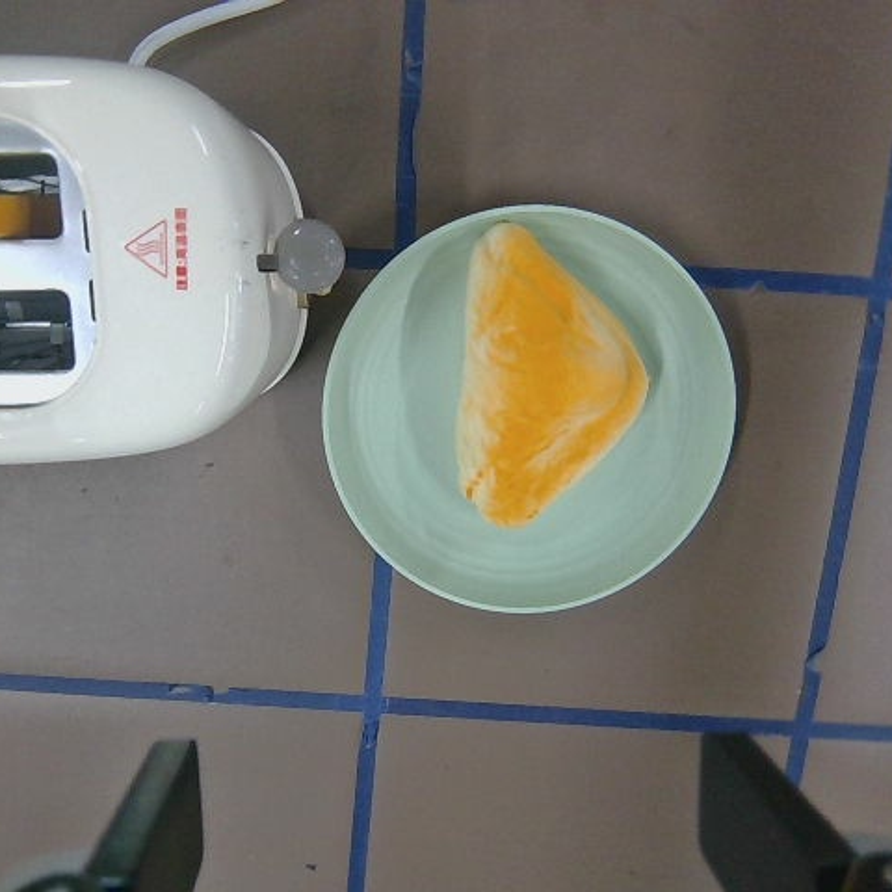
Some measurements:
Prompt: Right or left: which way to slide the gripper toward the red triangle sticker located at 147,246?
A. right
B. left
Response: B

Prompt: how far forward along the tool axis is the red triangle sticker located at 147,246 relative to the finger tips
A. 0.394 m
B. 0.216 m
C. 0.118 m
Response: C

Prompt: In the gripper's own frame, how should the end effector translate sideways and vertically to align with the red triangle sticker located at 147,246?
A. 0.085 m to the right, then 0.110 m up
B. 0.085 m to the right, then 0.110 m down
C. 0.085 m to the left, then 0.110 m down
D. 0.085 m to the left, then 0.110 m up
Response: D

